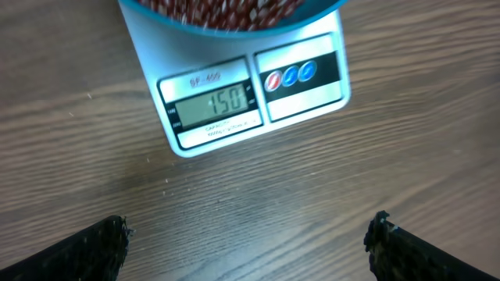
The small white scale near 233,109 lies to the gripper's left.
The approach depth from the fingertips to the small white scale near 233,109 is about 0.119m.
From the hand camera's perspective, the small white scale near 233,109 is offset from the gripper centerline by 0.007m up.
